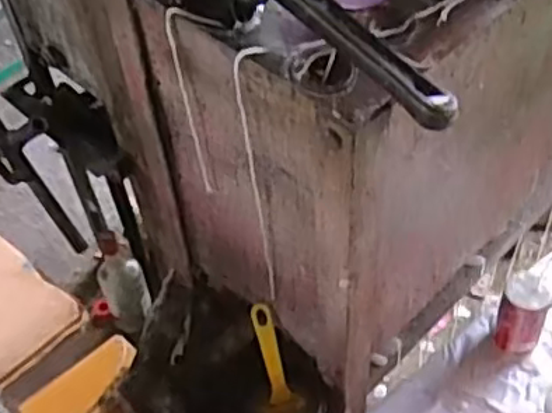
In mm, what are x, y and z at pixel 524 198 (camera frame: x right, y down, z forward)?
(280, -10, 851)

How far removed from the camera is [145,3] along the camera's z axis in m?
0.588

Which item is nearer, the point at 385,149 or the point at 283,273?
the point at 385,149

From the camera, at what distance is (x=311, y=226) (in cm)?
59.8

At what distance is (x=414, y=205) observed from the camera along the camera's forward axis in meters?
0.635

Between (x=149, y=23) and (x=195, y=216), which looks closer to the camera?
(x=149, y=23)

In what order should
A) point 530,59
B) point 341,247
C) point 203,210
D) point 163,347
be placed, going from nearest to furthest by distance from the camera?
point 341,247
point 530,59
point 203,210
point 163,347

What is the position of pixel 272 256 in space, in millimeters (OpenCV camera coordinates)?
(-2, 45, 698)

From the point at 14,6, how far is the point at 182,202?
70.7cm

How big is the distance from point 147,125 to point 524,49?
1.083ft

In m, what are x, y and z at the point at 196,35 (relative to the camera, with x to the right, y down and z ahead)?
(-0.056, -0.124, 0.573)

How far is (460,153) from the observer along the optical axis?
25.25 inches

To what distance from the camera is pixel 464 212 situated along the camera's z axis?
2.451 ft

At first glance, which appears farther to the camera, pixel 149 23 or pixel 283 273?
pixel 283 273

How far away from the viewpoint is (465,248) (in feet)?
2.605

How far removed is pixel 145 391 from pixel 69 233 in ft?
2.213

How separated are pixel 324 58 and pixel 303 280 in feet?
0.665

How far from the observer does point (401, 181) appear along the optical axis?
0.583 metres

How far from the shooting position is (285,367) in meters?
0.750

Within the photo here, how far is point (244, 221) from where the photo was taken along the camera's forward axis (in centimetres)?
70.6

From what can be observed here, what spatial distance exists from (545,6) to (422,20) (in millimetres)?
103

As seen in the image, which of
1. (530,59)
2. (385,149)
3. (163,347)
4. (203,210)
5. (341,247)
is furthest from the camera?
(163,347)

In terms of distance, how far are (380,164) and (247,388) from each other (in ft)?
1.108
